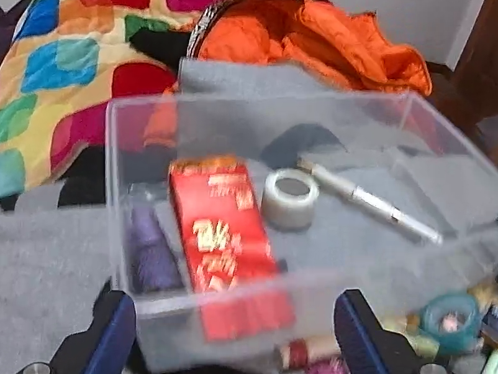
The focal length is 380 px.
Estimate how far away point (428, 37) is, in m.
2.039
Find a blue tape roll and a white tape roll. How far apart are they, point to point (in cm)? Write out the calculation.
Blue tape roll: at (451, 318), depth ≈ 19.9 cm
White tape roll: at (288, 195), depth ≈ 27.0 cm
Gap in the image plane ≈ 12.2 cm
Depth gap = 27.0 - 19.9 = 7.1 cm
Straight-line distance = sqrt(gap in the image plane^2 + depth gap^2) = sqrt(12.2^2 + 7.1^2) = 14.1 cm
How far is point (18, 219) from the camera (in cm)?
23.8
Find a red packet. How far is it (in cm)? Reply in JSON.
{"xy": [228, 224], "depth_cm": 24.6}
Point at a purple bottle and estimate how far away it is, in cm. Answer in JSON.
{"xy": [149, 252], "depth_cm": 21.2}
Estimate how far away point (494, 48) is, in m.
1.773
